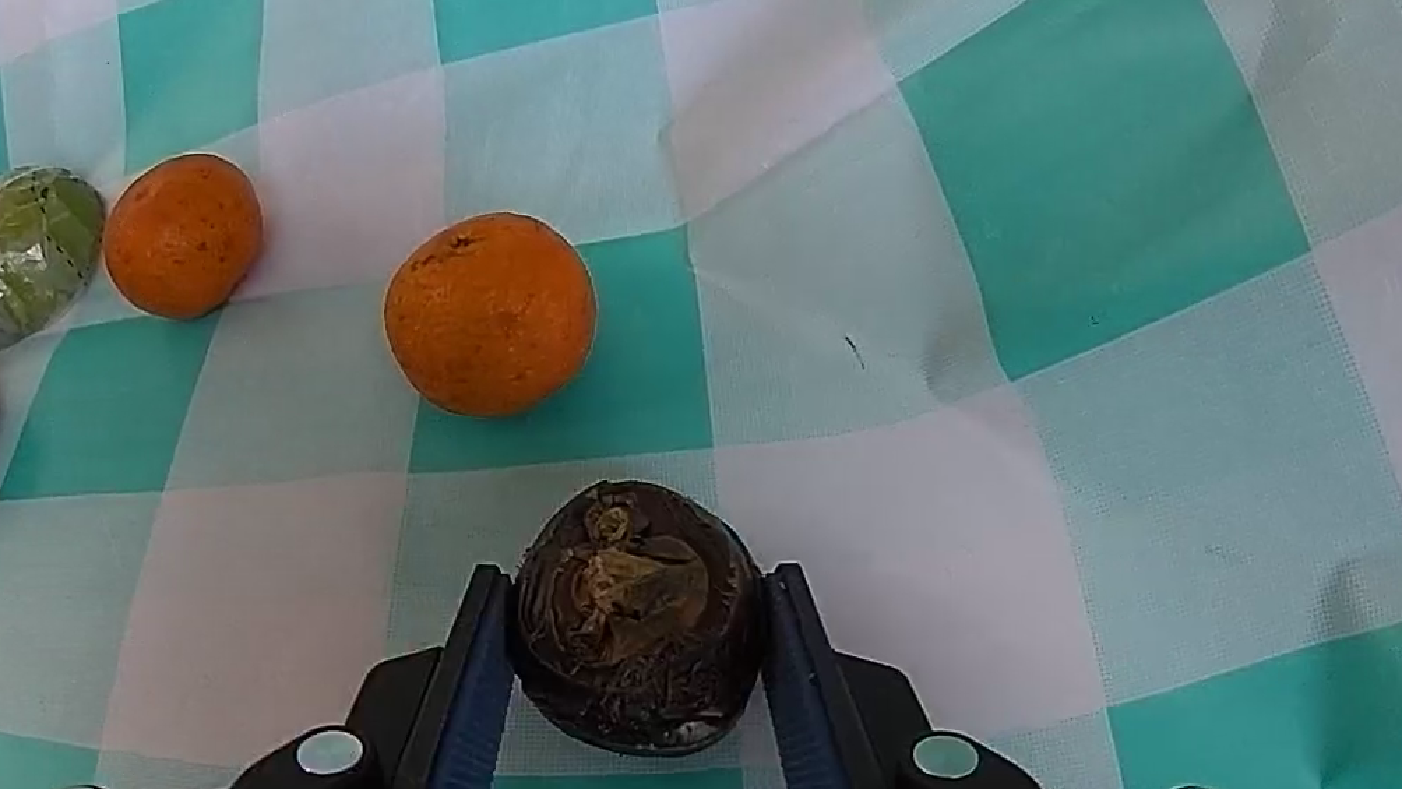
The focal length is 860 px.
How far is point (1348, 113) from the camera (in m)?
0.077
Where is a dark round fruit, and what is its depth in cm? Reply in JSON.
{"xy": [638, 623], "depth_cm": 10.8}
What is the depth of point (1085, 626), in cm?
11.9
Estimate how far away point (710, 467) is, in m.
0.151
